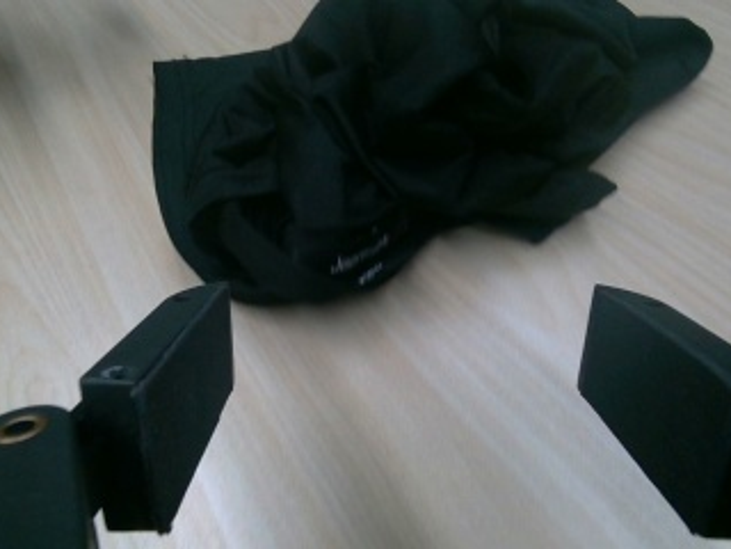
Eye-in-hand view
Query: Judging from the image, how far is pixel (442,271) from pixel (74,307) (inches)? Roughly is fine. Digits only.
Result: 6
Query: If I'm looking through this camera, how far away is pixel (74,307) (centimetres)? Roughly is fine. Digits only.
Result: 20
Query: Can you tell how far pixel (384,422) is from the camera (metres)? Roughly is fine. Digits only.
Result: 0.17
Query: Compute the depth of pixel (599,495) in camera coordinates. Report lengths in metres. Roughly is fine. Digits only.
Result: 0.16
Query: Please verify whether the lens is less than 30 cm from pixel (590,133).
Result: yes
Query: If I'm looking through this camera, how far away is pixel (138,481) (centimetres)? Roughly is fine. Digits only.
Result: 7
